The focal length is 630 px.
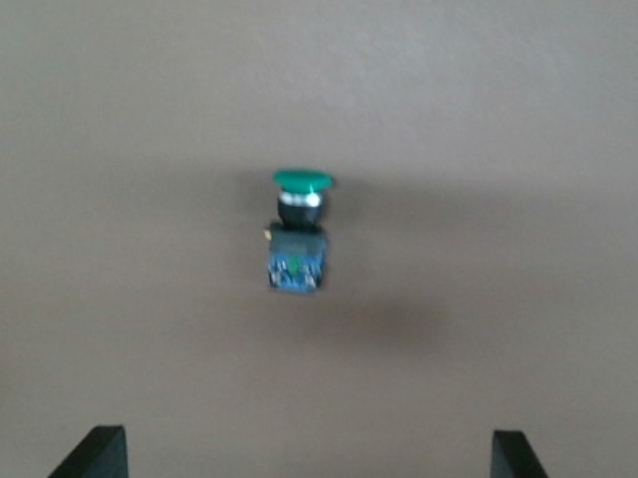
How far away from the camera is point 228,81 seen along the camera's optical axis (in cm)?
42.1

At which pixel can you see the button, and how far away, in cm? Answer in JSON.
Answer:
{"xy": [299, 225], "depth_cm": 40.8}

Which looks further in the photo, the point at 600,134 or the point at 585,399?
the point at 585,399

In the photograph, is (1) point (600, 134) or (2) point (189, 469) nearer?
(1) point (600, 134)

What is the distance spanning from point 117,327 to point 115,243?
0.063 meters

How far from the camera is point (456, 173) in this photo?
1.356ft

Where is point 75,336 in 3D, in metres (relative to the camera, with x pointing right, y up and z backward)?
(-0.179, -0.071, -0.471)

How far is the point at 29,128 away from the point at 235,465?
0.936ft

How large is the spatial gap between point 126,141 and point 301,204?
135 mm

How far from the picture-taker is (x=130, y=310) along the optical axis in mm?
462

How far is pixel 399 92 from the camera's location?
0.408m

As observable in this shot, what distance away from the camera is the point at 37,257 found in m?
0.463

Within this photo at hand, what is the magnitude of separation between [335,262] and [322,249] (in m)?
0.030

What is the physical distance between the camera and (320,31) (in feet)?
1.333

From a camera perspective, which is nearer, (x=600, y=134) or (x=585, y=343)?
(x=600, y=134)

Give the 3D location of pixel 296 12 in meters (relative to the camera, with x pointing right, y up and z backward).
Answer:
(-0.015, 0.149, -0.406)

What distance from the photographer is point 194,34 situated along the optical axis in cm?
41.7

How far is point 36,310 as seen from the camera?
1.546 feet
